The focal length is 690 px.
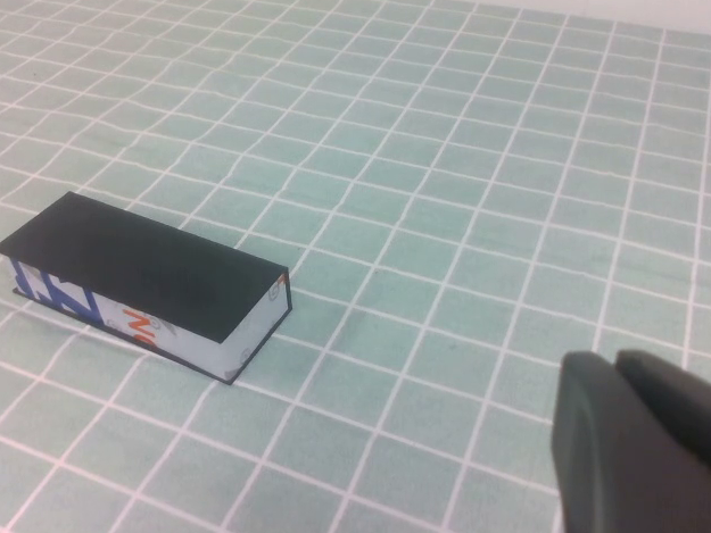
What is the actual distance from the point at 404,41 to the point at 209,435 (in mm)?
499

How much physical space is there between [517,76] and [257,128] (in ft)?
0.822

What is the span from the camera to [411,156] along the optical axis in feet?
1.852

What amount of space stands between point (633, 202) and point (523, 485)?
25.8cm

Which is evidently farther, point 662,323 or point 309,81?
point 309,81

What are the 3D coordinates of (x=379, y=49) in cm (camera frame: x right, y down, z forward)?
(2.4, -22.2, 71.3)

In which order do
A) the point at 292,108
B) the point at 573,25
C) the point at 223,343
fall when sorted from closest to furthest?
the point at 223,343 < the point at 292,108 < the point at 573,25

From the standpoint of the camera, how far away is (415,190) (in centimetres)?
53.0

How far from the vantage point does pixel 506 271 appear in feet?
1.503

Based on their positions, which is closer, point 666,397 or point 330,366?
point 666,397

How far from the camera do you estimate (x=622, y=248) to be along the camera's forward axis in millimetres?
472

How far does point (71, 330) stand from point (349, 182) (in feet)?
0.755

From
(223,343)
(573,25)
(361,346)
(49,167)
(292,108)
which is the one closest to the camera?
(223,343)

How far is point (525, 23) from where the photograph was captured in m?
0.743

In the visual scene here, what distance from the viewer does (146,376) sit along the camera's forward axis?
400 mm

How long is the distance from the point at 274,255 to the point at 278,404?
12.9 cm

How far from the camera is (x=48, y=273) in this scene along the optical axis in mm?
410

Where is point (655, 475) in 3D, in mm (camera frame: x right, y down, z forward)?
(28, 19, 65)

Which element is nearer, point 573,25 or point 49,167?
point 49,167

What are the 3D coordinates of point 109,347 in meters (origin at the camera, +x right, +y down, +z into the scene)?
(-0.148, 0.049, 0.417)

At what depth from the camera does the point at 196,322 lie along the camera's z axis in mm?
379

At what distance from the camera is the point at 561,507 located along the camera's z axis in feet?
1.088

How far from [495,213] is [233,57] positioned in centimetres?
35.3
